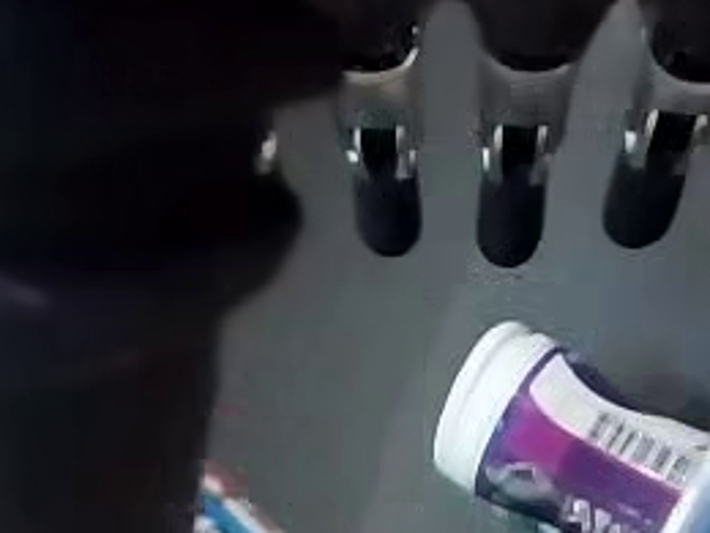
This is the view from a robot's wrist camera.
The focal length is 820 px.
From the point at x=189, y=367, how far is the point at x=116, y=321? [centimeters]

0.8 cm

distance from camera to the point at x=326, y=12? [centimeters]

6.1 cm

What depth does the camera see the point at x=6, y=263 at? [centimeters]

5.3 cm

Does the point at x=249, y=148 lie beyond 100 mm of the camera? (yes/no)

no

